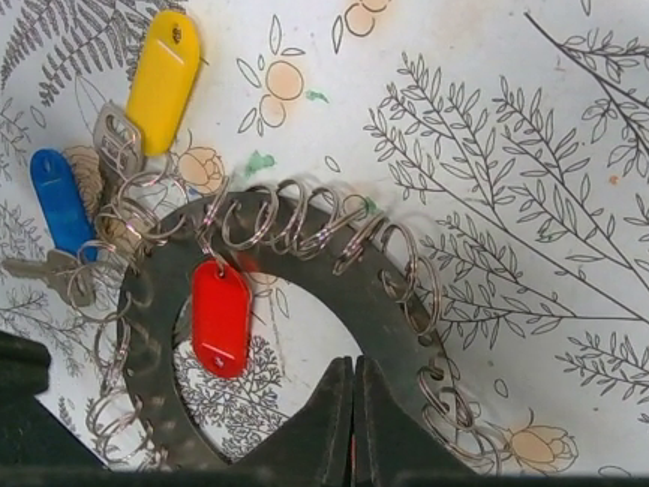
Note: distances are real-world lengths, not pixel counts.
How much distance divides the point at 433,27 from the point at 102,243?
14.8 centimetres

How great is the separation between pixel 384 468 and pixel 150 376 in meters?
0.183

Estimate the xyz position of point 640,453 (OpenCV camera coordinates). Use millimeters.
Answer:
(88, 58, 154)

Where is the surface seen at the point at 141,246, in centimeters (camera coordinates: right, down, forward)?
(-6.8, 0.1, 22.4)

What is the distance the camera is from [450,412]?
0.180 meters

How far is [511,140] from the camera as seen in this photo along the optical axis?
0.153 m

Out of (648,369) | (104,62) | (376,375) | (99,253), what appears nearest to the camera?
(376,375)

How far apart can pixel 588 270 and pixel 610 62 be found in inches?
2.02

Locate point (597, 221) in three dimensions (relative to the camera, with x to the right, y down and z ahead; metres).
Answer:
(0.070, -0.006, 0.147)

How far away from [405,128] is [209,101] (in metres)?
0.067

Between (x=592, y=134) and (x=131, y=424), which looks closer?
(x=592, y=134)

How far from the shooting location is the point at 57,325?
10.24 inches

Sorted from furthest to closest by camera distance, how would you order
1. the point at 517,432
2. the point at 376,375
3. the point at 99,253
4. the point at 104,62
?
the point at 99,253
the point at 104,62
the point at 517,432
the point at 376,375

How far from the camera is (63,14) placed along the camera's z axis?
215 mm

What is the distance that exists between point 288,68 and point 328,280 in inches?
2.57

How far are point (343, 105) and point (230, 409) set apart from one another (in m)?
0.122

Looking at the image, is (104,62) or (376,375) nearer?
(376,375)

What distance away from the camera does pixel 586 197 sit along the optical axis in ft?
0.483

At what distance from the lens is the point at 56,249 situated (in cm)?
24.6

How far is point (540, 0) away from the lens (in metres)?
0.143

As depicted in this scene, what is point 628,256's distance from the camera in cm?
14.5

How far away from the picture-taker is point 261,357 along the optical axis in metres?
0.210

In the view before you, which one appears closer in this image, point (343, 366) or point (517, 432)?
point (343, 366)
